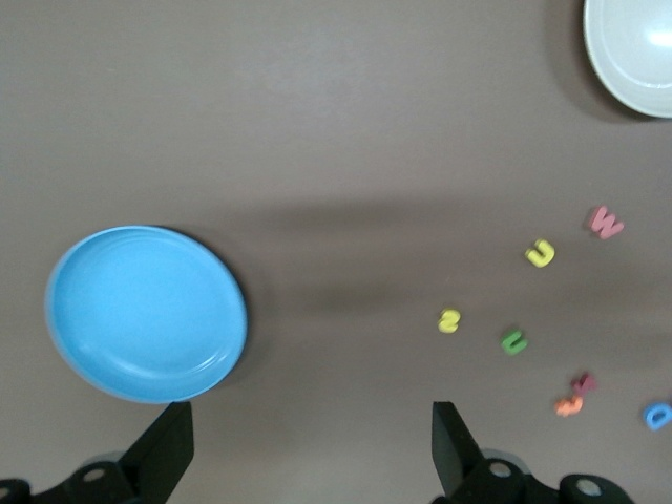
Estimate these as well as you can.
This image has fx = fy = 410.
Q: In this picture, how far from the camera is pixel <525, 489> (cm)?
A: 9.8 centimeters.
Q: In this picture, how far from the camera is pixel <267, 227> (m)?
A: 0.417 meters.
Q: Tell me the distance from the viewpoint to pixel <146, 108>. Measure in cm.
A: 38.1 centimeters.
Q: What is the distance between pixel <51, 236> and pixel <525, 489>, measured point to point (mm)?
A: 467 millimeters.
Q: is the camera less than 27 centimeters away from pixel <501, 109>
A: No.
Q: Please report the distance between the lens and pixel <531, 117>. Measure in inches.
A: 15.6 inches.
